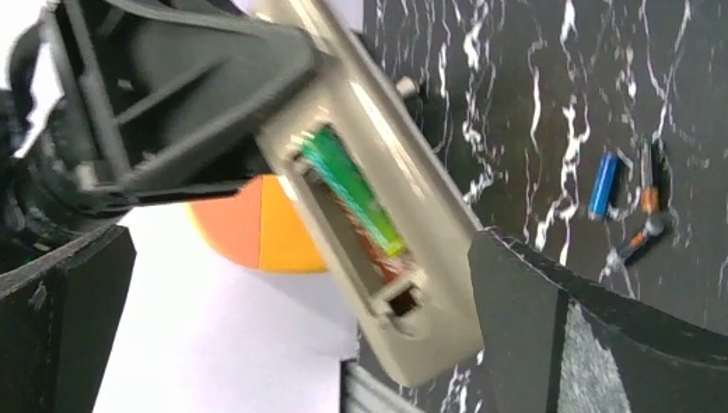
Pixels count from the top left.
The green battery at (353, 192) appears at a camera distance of 17.5 cm.
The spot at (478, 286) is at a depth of 14.4 cm.
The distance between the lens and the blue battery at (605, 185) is 40.7 cm.
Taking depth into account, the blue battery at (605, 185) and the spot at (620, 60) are 8.3 cm apart.
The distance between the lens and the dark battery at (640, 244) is 38.0 cm.
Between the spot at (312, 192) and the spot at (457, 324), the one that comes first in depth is the spot at (457, 324).
